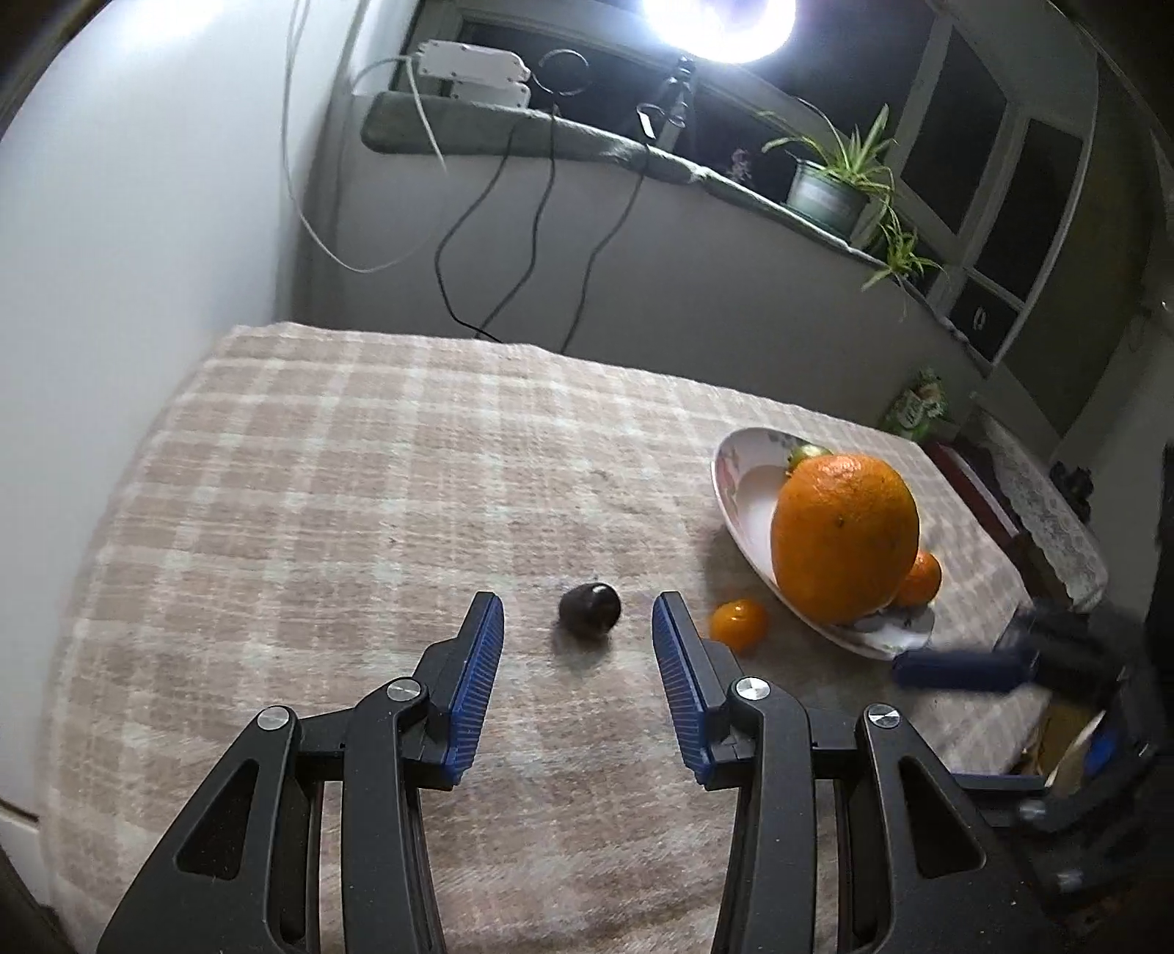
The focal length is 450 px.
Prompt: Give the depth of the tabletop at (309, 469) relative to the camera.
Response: ~192 mm.

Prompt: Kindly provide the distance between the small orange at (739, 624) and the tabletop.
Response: ~213 mm.

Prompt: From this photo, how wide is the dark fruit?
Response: ~24 mm.

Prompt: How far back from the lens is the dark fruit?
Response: ~170 mm.

